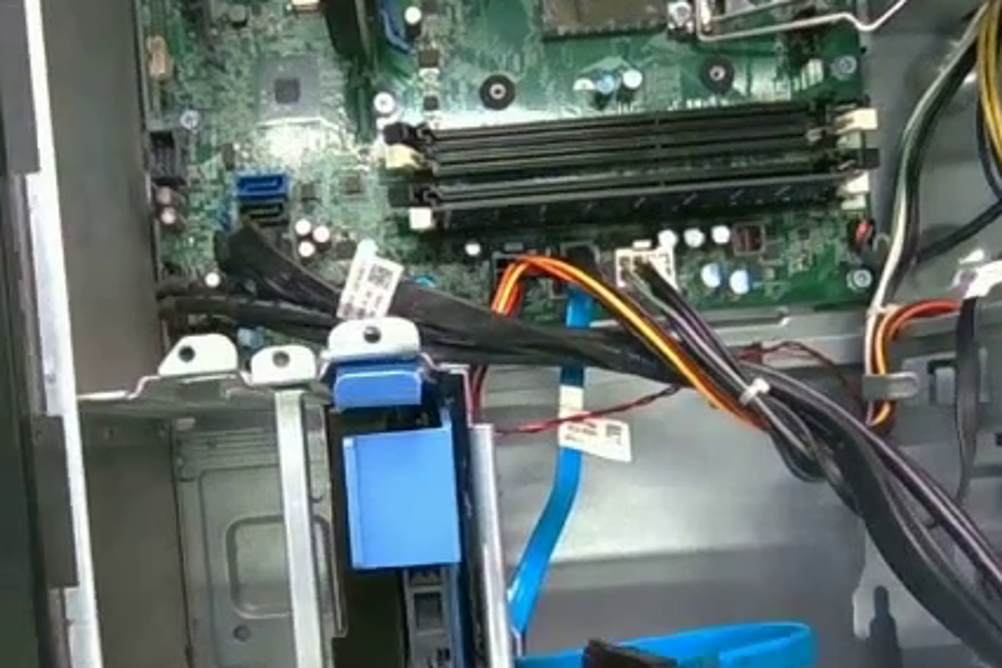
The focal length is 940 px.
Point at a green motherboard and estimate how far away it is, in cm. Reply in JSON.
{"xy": [511, 48], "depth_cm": 31.7}
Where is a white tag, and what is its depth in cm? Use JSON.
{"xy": [589, 436], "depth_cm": 27.6}
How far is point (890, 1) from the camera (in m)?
0.302
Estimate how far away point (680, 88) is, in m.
0.317
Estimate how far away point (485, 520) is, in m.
0.192
